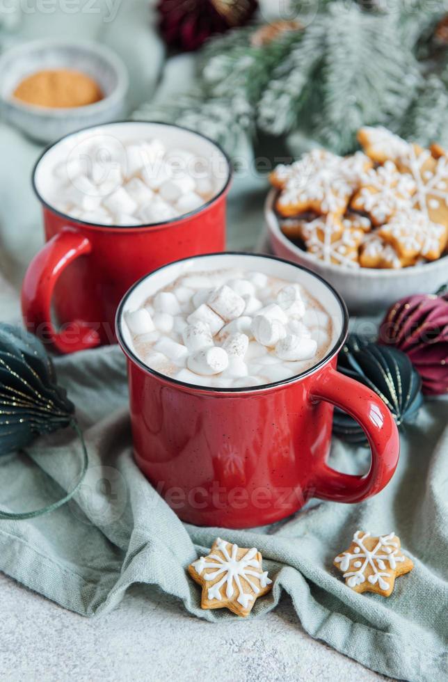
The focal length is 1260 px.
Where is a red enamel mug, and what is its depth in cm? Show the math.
Pixel: (252, 422)
Edges: (129, 372), (389, 479)
Apparent span = sqrt((389 - 129)^2 + (479 - 372)^2) = 281 px
Real span ≈ 11.1 cm
Depth = focal length * real span / apparent span = 1260 * 11.1 / 281 = 49.8 cm
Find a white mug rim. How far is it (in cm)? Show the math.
Pixel: (234, 389)
Edges: (115, 332), (347, 328)
Apparent span = sqrt((347 - 115)^2 + (332 - 328)^2) = 232 px
Real span ≈ 8.8 cm
Depth = focal length * real span / apparent span = 1260 * 8.8 / 232 = 47.8 cm
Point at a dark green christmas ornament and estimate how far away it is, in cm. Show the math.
Pixel: (380, 381)
Edges: (364, 441), (379, 346)
Apparent span = sqrt((379 - 364)^2 + (441 - 346)^2) = 96 px
Real span ≈ 4.1 cm
Depth = focal length * real span / apparent span = 1260 * 4.1 / 96 = 53.8 cm
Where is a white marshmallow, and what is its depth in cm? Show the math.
Pixel: (296, 348)
Edges: (275, 348), (316, 348)
Apparent span = 316 - 275 = 41 px
Real span ≈ 1.6 cm
Depth = focal length * real span / apparent span = 1260 * 1.6 / 41 = 49.2 cm
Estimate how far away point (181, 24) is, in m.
0.759
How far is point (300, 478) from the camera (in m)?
0.506
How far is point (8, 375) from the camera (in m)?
0.521
